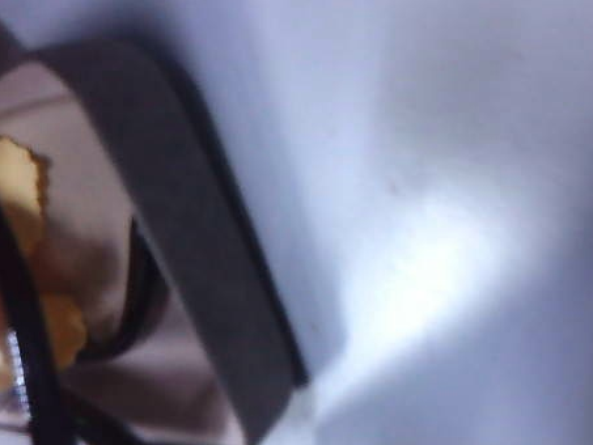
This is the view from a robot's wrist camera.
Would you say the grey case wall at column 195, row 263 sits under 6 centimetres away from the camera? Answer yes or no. No
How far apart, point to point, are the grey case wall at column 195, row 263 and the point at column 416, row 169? 3.2 centimetres
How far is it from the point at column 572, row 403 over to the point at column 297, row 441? 5.3 centimetres
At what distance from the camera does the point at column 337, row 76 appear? 7.5 centimetres
